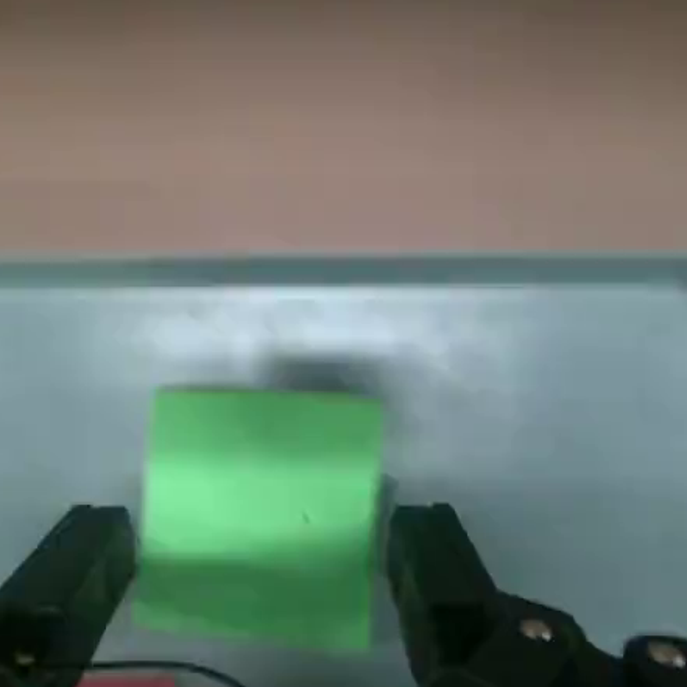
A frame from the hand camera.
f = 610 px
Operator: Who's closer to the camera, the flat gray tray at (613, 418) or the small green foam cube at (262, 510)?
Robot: The small green foam cube
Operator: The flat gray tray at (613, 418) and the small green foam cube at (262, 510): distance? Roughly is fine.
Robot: Approx. 0.13 meters
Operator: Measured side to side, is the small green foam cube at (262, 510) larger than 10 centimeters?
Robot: No
